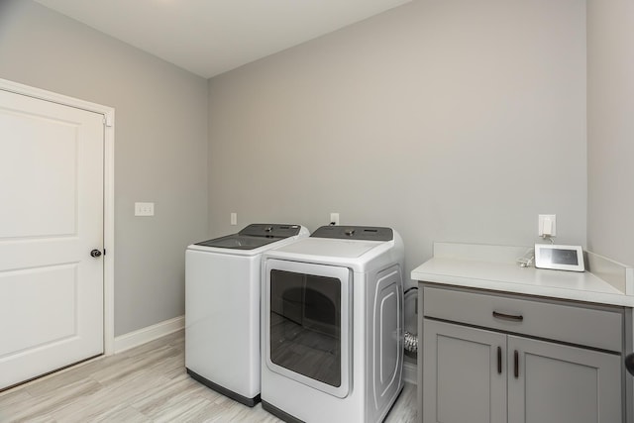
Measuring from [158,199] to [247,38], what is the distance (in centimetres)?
165

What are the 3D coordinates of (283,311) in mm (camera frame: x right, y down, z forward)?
(-189, 569, 1674)

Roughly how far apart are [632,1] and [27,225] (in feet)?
11.2

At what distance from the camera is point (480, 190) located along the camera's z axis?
1818mm

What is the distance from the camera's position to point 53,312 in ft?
7.10

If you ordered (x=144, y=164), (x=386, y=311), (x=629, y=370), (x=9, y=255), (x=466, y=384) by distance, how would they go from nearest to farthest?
(x=629, y=370), (x=466, y=384), (x=386, y=311), (x=9, y=255), (x=144, y=164)

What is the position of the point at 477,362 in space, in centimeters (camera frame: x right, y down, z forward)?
(72, 67, 131)

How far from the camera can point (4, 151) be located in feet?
6.32

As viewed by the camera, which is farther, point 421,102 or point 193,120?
point 193,120

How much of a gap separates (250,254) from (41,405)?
158 centimetres

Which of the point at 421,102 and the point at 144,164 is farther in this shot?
the point at 144,164

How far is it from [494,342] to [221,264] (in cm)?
151

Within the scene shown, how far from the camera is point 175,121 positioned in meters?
2.93

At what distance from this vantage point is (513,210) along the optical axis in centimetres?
172

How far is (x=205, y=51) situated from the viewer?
2678 mm

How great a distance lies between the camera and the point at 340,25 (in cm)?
230

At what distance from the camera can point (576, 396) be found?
1.13 metres

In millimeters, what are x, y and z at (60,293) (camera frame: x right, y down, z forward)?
(-1911, 614, 2197)

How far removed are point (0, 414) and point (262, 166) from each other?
234 cm

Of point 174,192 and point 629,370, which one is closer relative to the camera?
point 629,370

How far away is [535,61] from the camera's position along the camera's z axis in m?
1.66

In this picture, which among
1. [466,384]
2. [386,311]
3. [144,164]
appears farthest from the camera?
[144,164]

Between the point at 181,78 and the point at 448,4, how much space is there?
2468 millimetres
